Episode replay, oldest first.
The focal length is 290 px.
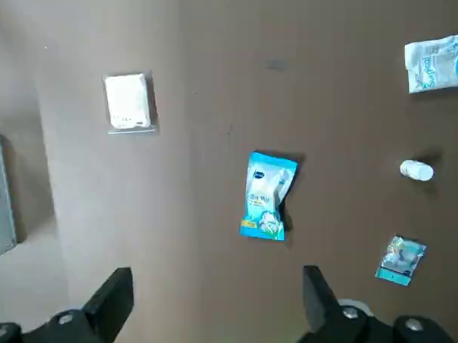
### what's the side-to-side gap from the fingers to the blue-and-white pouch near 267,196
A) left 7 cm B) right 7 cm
B) right 7 cm

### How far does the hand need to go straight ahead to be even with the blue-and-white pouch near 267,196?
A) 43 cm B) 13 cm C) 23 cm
A) 43 cm

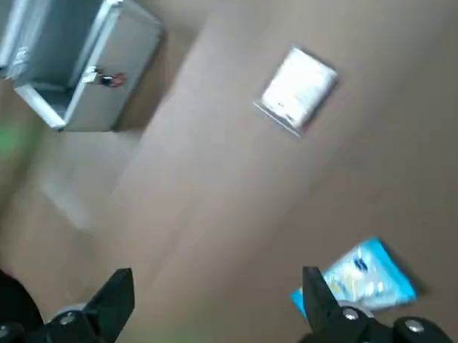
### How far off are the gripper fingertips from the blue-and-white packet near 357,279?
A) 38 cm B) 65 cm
A) 38 cm

